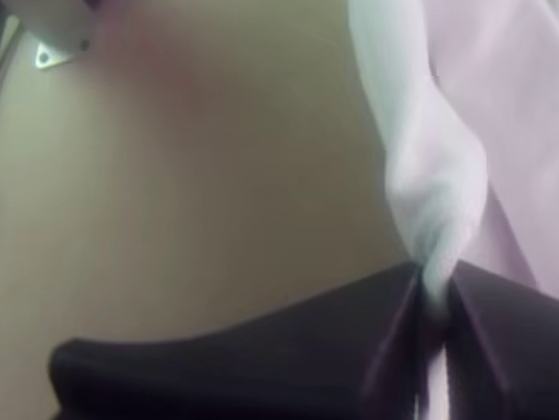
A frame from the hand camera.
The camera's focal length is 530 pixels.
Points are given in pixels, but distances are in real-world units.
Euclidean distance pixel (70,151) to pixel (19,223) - 0.060 m
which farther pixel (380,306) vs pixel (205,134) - pixel (205,134)
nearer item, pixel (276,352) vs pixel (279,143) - pixel (276,352)
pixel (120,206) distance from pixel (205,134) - 0.066 m
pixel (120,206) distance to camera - 0.303 m
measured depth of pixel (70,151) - 0.327 m
